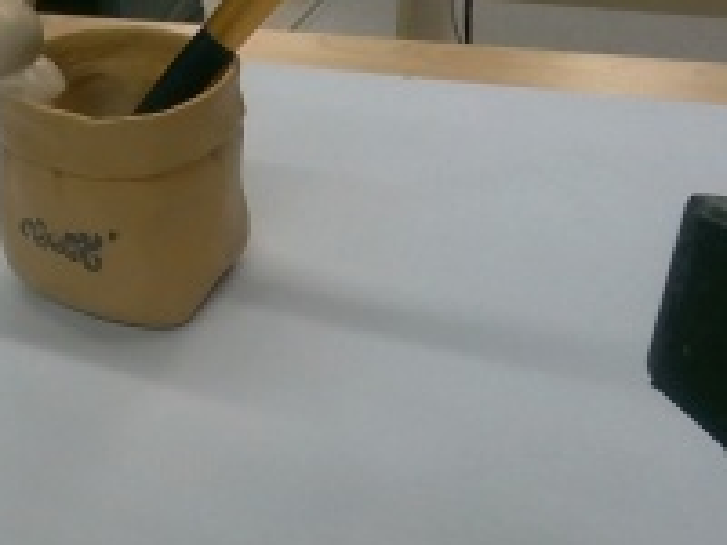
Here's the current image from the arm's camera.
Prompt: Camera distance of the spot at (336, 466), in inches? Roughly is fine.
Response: 8 in.

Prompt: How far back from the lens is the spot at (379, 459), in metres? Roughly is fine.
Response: 0.21 m.

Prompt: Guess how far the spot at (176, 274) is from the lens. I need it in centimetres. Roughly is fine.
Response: 24 cm.

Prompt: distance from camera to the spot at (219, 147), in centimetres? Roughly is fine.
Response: 23 cm.

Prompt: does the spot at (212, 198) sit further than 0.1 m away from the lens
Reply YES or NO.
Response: YES.

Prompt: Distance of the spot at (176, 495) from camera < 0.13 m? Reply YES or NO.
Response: NO.

